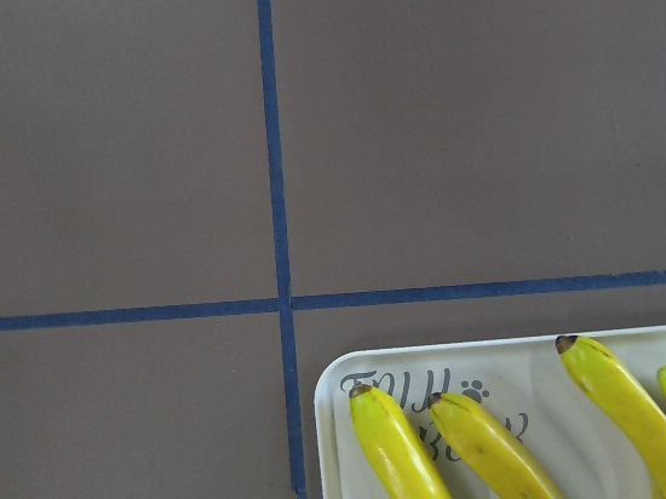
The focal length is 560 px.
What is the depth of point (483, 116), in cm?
40.8
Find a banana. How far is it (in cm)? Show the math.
Position in the image: (593, 366)
Opposite edges: (620, 428), (654, 402)
Span in the image = sqrt((654 - 620)^2 + (428 - 402)^2) = 43 px
Physical span: about 2.7 cm
Depth = focal length * physical span / span in the image = 560 * 2.7 / 43 = 35.2 cm
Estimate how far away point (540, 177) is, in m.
0.405
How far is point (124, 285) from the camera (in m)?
0.414
